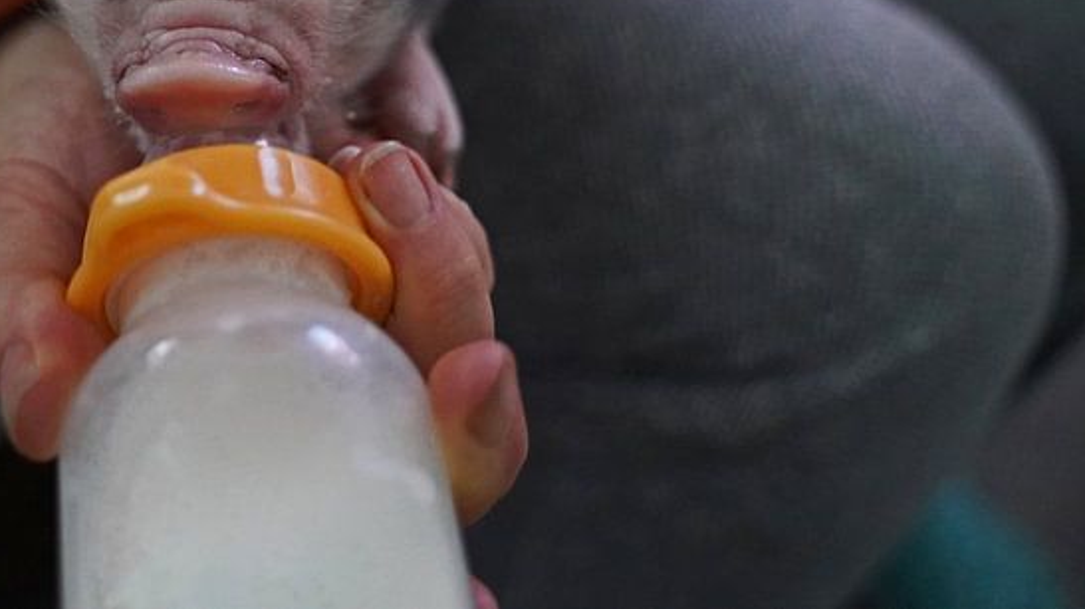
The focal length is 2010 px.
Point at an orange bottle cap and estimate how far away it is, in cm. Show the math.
Pixel: (227, 211)
Edge pixels: (88, 223), (358, 219)
Apparent span = sqrt((358 - 88)^2 + (223 - 219)^2) = 270 px
Physical span ≈ 4.2 cm
Distance from the camera = focal length * physical span / apparent span = 2010 * 4.2 / 270 = 31.3 cm
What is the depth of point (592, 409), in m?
0.476
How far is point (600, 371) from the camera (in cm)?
48.0
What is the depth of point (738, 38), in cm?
50.5
